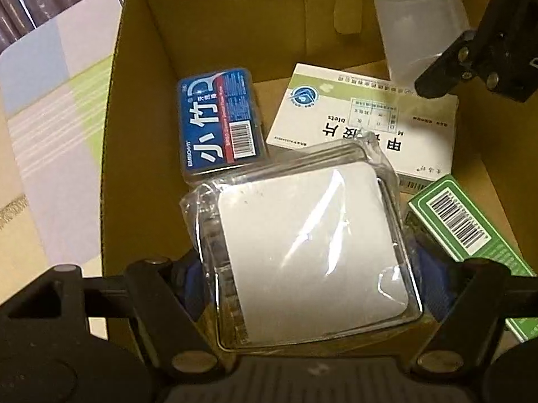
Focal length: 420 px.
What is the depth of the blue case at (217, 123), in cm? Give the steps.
Actual size ≈ 5.1 cm
Endpoints: (180, 131), (257, 115)
Apparent size = √((257 - 180)² + (131 - 115)²) = 79 px
Distance = focal length · actual size / apparent size = 420 · 5.1 / 79 = 27.1 cm
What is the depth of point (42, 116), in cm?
30.9
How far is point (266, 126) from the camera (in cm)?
30.1
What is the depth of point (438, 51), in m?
0.210
